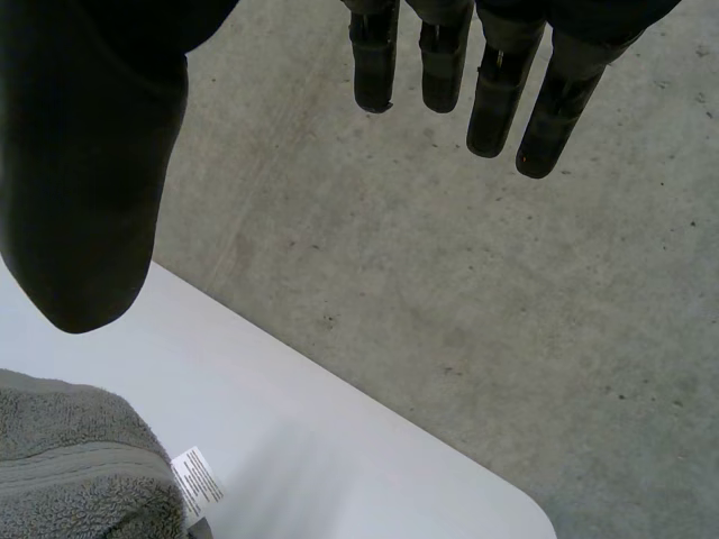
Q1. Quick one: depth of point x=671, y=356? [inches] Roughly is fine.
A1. 25 in

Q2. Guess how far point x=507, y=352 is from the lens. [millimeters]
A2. 670 mm

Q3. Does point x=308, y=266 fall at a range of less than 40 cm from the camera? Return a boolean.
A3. False

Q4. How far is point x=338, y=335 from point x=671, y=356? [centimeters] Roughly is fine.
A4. 49 cm

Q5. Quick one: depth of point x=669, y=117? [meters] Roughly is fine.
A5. 0.58 m

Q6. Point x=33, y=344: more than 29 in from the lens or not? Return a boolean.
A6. False

